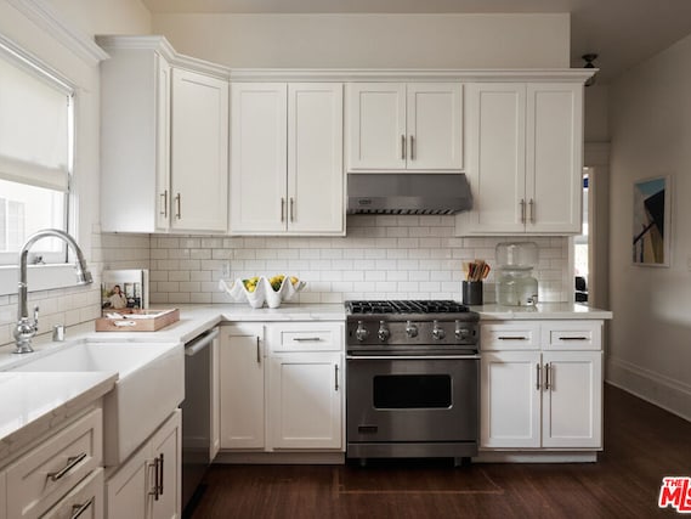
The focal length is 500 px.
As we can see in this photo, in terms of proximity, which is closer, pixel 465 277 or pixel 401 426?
pixel 401 426

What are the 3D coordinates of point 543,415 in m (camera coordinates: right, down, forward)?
(1.16, 0.92, 2.98)

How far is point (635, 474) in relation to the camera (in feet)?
9.57

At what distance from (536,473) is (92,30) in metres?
3.51

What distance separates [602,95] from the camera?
5.03 m

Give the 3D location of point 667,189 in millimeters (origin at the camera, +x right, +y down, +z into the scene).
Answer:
(2622, -574, 4156)

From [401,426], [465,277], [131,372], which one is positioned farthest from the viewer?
[465,277]

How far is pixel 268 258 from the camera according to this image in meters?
3.54

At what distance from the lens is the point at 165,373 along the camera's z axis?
1820 millimetres

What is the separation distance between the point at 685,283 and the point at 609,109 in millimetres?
1955

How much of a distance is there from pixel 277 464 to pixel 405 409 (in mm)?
843

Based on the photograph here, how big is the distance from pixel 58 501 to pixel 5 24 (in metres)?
1.81

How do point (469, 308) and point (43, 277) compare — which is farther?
point (469, 308)

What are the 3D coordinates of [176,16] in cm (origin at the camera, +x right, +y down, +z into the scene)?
(-120, -172, 350)

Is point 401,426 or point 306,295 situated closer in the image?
point 401,426

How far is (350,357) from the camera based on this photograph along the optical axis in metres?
2.85

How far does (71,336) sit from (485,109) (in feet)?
8.82

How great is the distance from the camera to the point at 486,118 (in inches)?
127

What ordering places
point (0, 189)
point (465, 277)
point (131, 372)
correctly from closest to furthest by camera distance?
1. point (131, 372)
2. point (0, 189)
3. point (465, 277)

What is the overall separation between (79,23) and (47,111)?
1.85 feet

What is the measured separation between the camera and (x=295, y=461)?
2.99 meters

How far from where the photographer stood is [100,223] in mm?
2776

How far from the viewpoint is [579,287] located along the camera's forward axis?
7094mm
